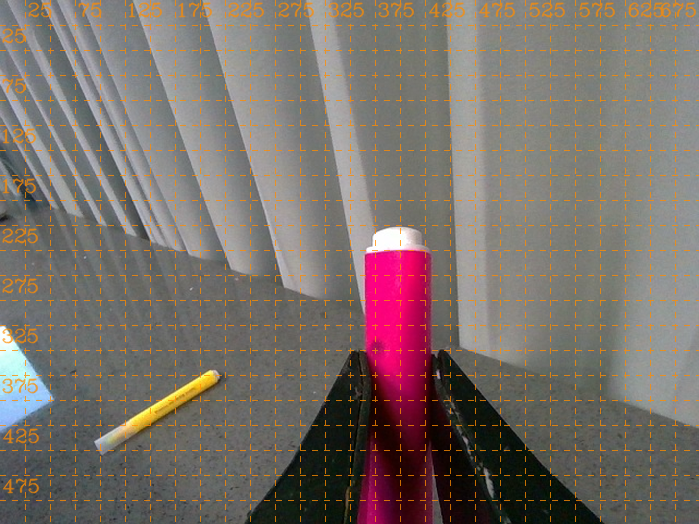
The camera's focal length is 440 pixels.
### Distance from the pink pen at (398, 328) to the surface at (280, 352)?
0.471 metres

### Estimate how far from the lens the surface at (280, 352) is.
0.543 metres

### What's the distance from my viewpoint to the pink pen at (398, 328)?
0.091 metres

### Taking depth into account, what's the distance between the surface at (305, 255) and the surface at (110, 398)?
0.302 metres

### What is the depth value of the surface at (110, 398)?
0.516 metres

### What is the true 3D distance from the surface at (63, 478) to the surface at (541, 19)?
0.575 metres

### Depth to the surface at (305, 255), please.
0.617 metres

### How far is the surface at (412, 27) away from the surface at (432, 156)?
0.123 metres

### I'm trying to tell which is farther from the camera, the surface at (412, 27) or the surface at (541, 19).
the surface at (412, 27)

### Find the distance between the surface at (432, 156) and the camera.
0.450 metres

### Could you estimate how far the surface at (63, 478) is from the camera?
0.421 metres

